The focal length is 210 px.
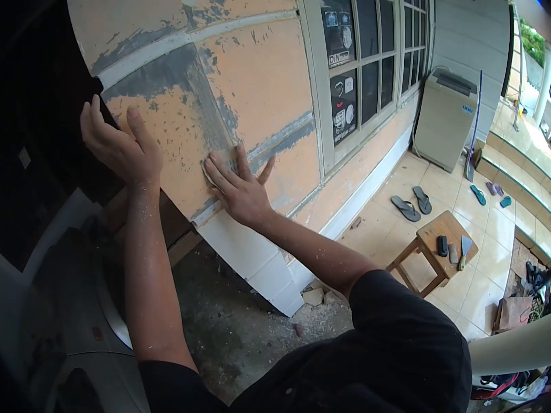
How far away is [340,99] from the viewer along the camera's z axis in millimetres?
705

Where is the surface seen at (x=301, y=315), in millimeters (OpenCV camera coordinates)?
(179, 806, 1400)

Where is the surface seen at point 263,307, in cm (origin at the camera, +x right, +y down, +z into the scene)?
(-10.1, 77.1, 148.1)

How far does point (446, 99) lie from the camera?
117.7cm

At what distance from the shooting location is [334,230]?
4.213 feet

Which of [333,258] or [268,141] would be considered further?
[268,141]

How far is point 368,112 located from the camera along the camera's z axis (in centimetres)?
88.0

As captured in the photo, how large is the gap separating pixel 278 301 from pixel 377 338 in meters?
0.874

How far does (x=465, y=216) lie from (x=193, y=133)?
2.052 meters

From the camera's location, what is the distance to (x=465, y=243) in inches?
28.02

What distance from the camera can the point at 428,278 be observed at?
1.115 m

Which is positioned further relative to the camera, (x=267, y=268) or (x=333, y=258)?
(x=267, y=268)

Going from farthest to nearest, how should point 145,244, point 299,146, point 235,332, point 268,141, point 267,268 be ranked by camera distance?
point 235,332 > point 267,268 > point 299,146 > point 268,141 > point 145,244

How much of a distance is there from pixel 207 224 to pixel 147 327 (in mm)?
266

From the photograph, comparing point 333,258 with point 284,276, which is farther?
point 284,276

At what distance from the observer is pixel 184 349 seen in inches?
9.88

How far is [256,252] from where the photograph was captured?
2.130 ft

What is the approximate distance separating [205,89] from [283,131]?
0.319m

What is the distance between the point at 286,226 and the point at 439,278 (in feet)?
2.851

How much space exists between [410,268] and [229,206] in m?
1.189

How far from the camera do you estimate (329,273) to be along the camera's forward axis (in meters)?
0.401

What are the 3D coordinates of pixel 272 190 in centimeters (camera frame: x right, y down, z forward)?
(-1.0, -5.0, 65.8)

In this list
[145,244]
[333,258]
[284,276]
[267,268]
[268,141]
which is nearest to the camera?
[145,244]
